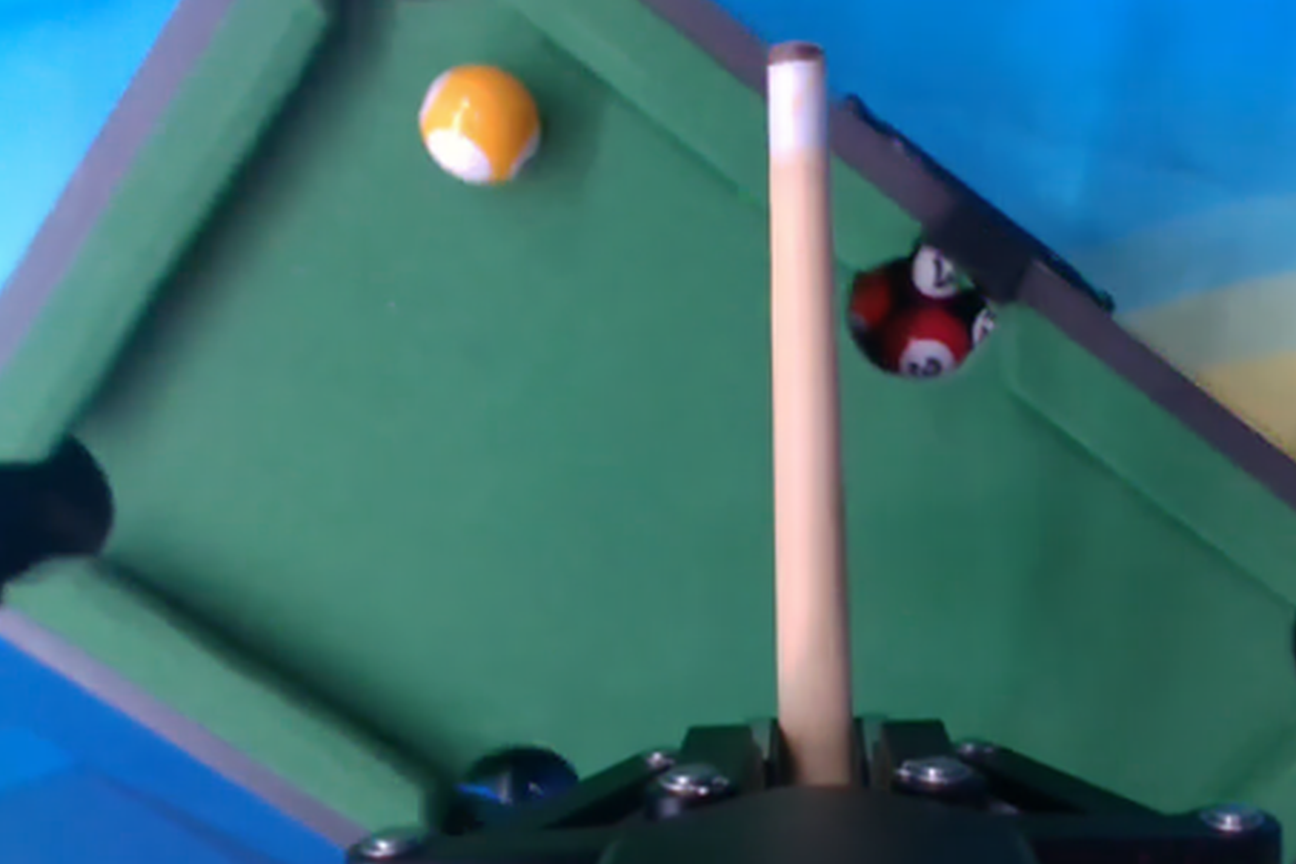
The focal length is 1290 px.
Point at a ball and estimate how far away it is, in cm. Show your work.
Pixel: (482, 127)
Opposite edges: (421, 125), (539, 125)
Size in the image = 539 - 421 = 118 px
True size: about 2.5 cm
Depth = focal length * true size / size in the image = 1290 * 2.5 / 118 = 27.3 cm
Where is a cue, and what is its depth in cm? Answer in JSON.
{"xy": [808, 416], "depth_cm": 17.7}
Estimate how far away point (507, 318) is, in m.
0.317
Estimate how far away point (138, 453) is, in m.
0.327
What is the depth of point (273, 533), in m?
0.332
